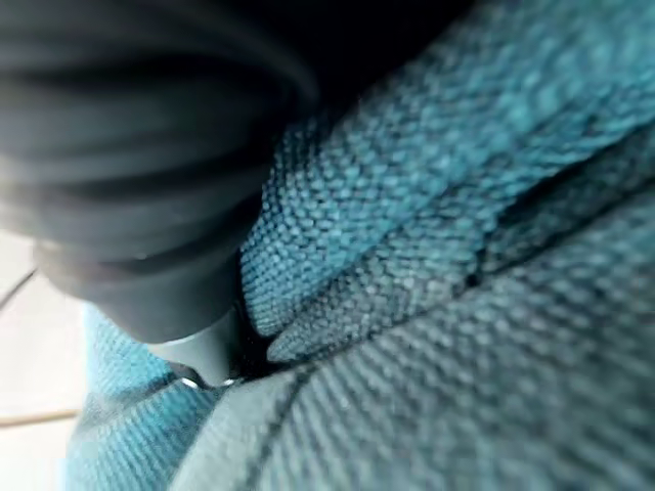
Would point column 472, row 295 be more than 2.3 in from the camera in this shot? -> No
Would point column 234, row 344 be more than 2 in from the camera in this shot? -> Yes
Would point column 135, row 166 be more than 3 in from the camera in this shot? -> No
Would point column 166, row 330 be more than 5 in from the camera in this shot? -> No
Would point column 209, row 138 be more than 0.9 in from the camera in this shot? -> Yes
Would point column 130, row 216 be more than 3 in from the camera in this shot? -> No
